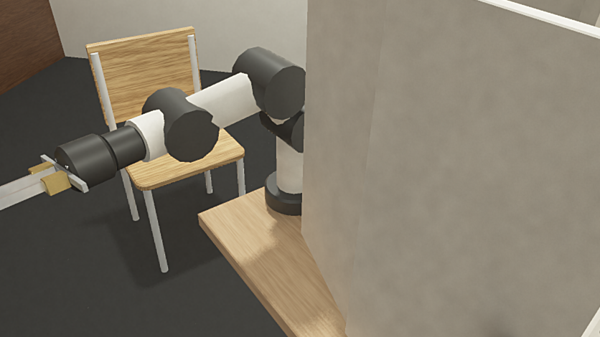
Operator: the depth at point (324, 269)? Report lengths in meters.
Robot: 0.670 meters
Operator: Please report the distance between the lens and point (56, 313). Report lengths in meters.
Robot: 1.699 meters
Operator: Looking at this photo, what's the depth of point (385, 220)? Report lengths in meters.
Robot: 0.440 meters
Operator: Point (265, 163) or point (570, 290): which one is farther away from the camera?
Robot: point (265, 163)
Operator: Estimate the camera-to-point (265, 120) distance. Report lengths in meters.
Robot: 0.733 meters
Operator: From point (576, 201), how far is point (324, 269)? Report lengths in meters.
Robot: 0.448 meters
